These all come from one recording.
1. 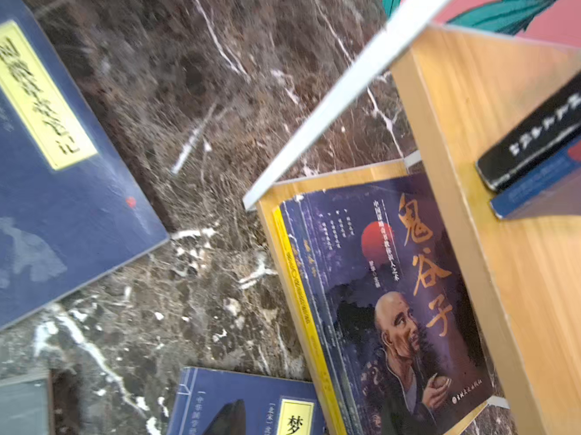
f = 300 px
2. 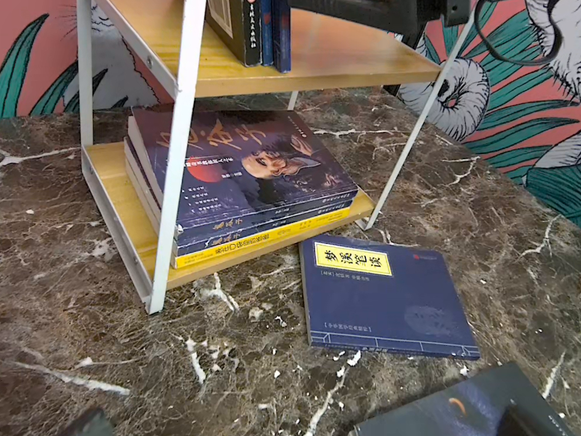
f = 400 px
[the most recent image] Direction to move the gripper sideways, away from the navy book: left.
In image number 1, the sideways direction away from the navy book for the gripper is right.
